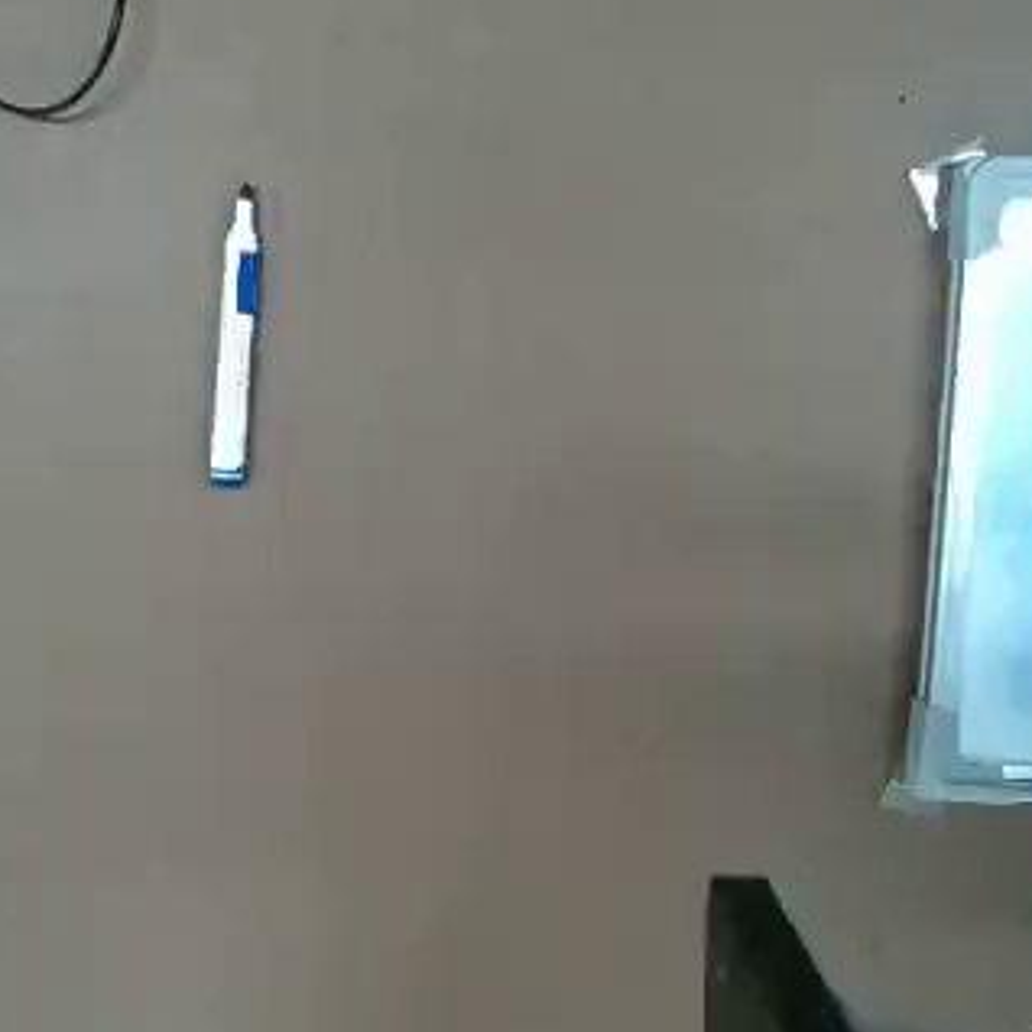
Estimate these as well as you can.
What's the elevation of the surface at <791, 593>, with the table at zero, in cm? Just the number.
0.0
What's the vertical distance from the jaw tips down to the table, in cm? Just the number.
43.1
